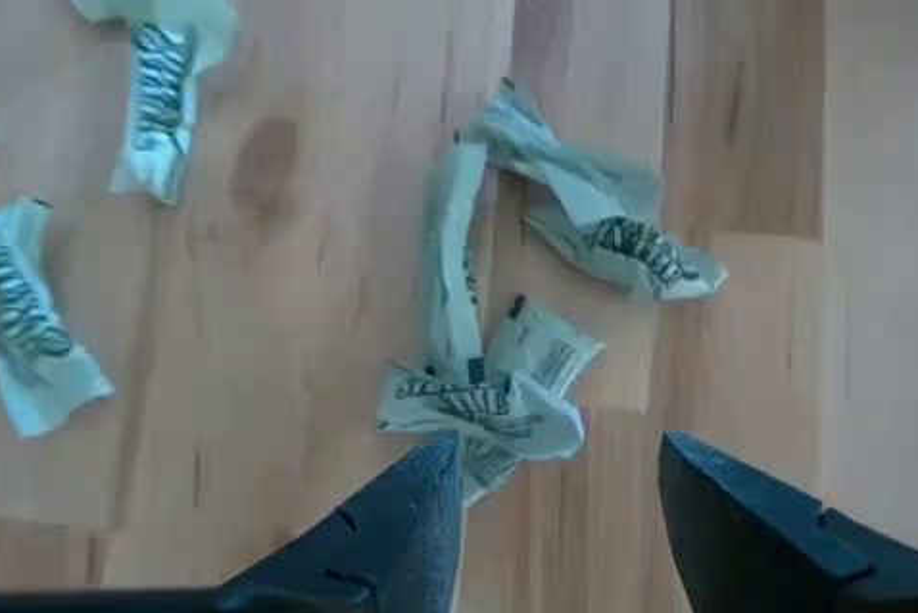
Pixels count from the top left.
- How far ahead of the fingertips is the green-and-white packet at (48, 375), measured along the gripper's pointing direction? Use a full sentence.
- In the gripper's forward direction, the gap from the tips to the green-and-white packet at (48, 375) measures 2.1 inches.
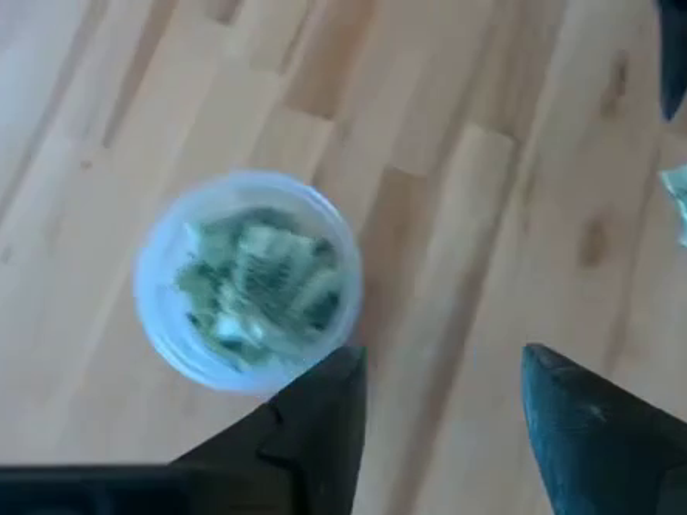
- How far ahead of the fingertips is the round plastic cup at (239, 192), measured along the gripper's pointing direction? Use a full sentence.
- In the gripper's forward direction, the gap from the tips to the round plastic cup at (239, 192) measures 6.0 inches.
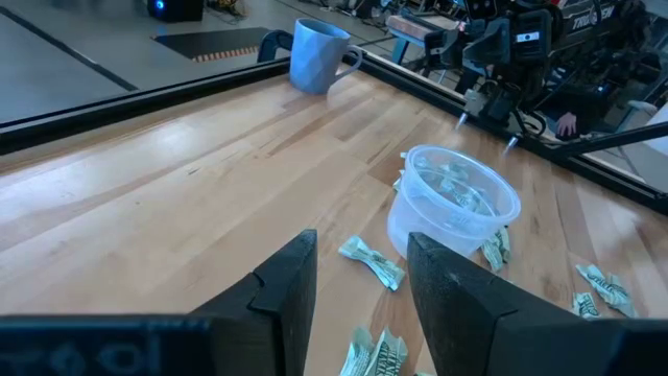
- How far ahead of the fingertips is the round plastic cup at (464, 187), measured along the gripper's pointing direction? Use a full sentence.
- In the gripper's forward direction, the gap from the tips to the round plastic cup at (464, 187) measures 9.1 inches.
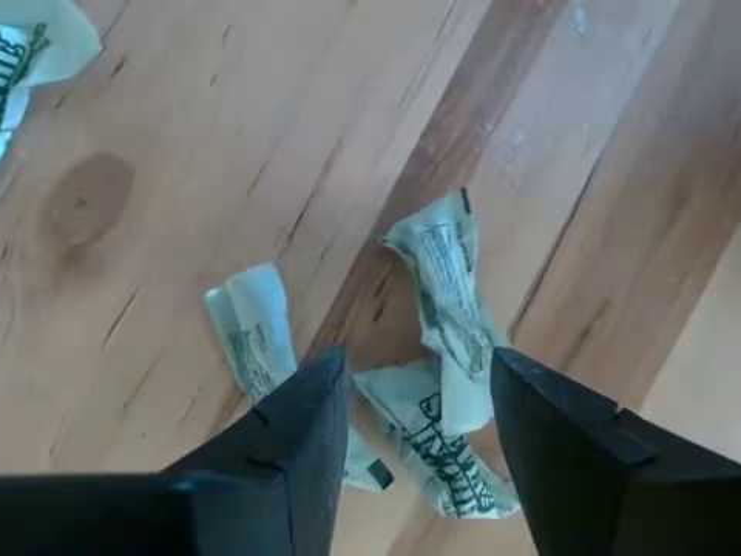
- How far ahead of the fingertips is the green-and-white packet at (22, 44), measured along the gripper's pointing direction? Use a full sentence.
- In the gripper's forward direction, the gap from the tips to the green-and-white packet at (22, 44) measures 0.9 inches.
